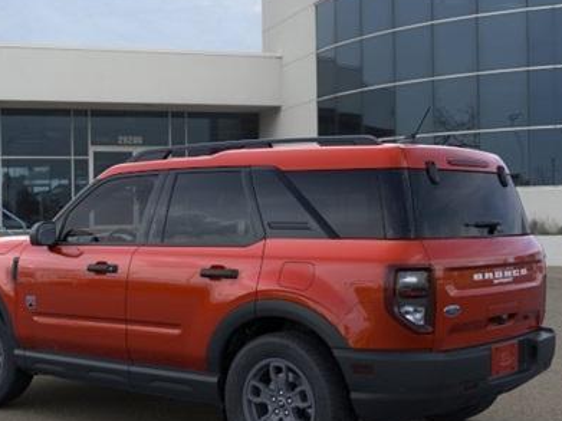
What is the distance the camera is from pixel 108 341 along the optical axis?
18.6 feet

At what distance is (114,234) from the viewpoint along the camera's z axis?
19.3 ft

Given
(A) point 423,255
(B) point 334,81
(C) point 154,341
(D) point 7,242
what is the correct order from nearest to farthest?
(A) point 423,255 < (C) point 154,341 < (D) point 7,242 < (B) point 334,81

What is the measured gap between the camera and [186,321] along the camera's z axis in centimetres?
529

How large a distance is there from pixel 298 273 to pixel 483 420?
219cm

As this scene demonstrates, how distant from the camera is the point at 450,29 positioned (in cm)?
2194

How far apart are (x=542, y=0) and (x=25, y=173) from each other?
48.9 feet

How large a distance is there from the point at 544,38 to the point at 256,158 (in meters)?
17.2

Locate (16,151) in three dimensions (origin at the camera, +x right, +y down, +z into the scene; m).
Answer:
(-7.71, -1.72, 25.33)

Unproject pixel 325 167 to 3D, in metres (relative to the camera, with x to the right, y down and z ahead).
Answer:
(0.25, -0.25, 5.01)

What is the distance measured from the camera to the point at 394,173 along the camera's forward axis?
188 inches

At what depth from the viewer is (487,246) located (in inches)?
198

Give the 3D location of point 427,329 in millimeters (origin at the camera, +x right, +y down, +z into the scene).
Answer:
(761, 620, 4562)

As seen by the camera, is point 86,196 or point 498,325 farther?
point 86,196

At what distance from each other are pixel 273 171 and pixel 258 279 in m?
0.67

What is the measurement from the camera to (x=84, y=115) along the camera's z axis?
85.6ft

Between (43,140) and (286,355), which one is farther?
(43,140)

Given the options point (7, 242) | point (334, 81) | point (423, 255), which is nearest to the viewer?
point (423, 255)

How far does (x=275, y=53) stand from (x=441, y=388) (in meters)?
23.3

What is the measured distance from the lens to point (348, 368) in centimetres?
464

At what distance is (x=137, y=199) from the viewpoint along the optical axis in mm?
5921

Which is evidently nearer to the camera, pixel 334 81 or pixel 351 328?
pixel 351 328

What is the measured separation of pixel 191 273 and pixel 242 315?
1.53 ft
